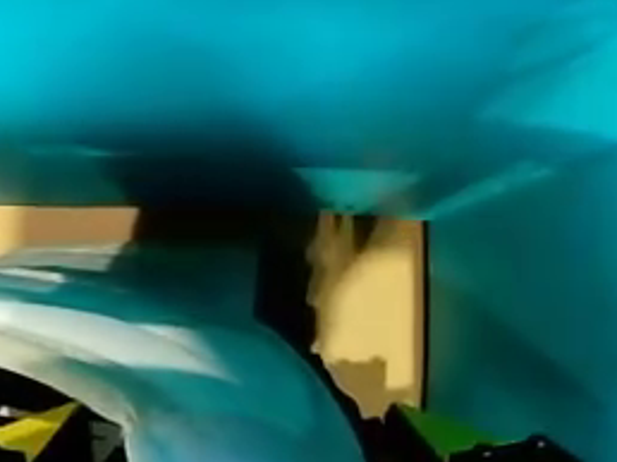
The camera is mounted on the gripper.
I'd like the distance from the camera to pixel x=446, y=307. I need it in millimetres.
149
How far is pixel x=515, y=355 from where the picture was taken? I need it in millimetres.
111
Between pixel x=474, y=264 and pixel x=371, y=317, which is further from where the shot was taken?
pixel x=371, y=317
